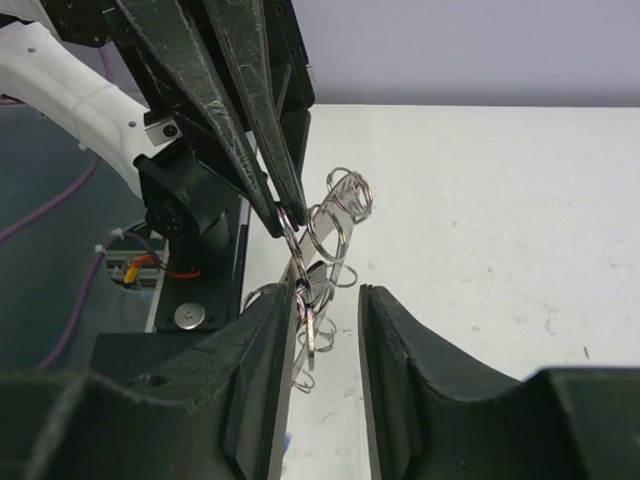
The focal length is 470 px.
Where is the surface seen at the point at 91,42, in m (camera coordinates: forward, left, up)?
(0.296, 0.143, 0.124)

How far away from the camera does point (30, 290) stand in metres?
0.493

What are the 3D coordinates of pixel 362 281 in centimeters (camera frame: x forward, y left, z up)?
(50.5, -4.6, -4.5)

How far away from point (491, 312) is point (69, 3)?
17.35 inches

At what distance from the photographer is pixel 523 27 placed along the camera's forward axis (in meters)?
0.616

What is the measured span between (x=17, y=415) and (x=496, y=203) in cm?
59.5

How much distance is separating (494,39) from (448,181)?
0.709 feet

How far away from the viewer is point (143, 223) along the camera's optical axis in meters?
0.545

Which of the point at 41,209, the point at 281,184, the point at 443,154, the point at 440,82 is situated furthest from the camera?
the point at 440,82

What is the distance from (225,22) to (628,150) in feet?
2.201

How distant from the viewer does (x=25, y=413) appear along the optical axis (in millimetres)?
33

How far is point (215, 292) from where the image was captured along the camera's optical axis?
48.4 cm

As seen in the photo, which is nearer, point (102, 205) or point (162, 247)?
point (162, 247)

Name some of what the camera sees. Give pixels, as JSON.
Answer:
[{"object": "keyring", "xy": [311, 309]}]

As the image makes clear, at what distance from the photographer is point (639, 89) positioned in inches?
27.31

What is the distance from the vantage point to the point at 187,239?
0.447 meters

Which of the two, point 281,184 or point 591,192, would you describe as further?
point 591,192

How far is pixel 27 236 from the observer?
53.6 centimetres
